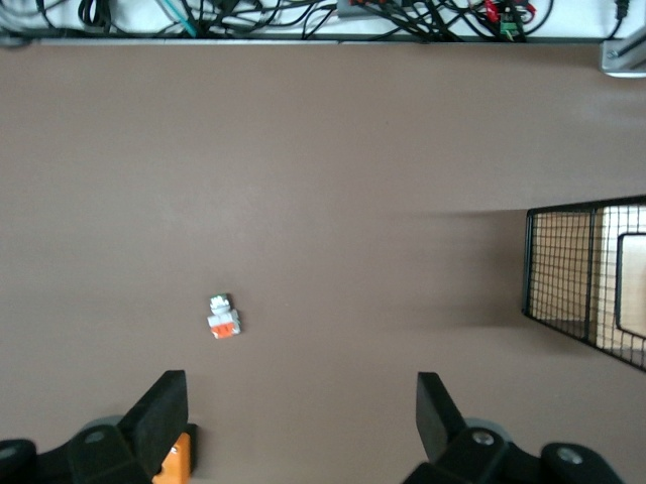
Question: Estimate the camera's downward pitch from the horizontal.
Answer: 85°

